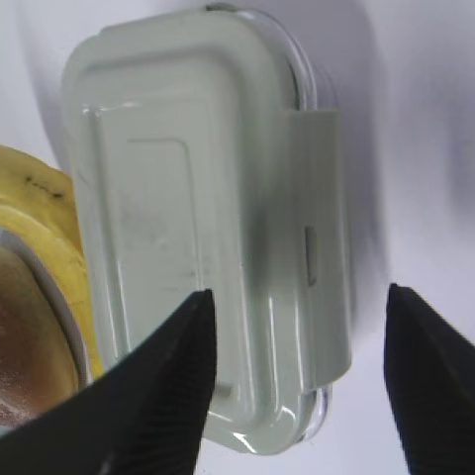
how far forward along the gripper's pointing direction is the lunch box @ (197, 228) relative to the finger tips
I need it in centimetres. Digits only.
4
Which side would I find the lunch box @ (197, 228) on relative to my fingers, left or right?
left
